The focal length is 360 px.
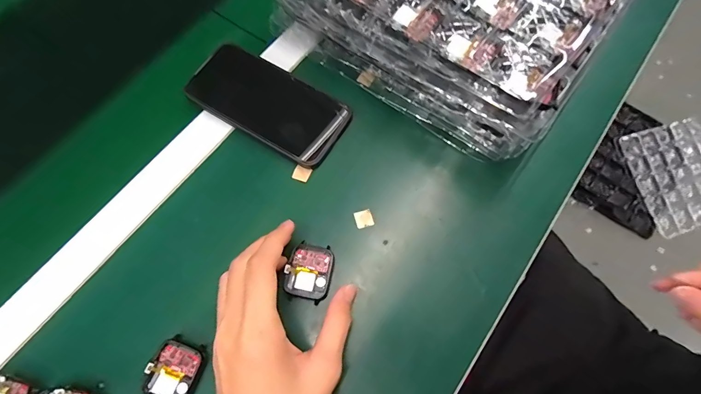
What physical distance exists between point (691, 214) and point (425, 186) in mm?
1118

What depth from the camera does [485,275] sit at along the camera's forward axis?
306 millimetres

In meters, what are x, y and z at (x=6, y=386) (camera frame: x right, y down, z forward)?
(-0.263, 0.145, 0.273)

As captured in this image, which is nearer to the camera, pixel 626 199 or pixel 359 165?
pixel 359 165

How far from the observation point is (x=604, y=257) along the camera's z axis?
103.8 centimetres

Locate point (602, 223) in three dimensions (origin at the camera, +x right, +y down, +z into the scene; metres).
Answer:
(0.741, 0.076, 1.051)

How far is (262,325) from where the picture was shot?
22.9 cm

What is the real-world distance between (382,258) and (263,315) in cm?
11.9

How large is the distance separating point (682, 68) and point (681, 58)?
3.1 cm

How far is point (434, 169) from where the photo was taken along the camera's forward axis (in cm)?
34.2

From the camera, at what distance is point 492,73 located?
0.881ft

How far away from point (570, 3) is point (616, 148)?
0.962 metres

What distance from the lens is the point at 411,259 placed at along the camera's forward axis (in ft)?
1.025

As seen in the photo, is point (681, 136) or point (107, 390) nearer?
point (107, 390)

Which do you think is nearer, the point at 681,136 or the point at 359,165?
the point at 359,165

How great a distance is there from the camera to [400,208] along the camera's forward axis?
1.077 ft

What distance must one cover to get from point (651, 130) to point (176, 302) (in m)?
1.290

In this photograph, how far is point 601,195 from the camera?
1029mm

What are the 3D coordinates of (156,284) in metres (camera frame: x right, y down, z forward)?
(-0.173, 0.078, 0.318)

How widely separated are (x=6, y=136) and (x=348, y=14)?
842 mm

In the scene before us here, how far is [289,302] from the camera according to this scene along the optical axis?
29.5 centimetres
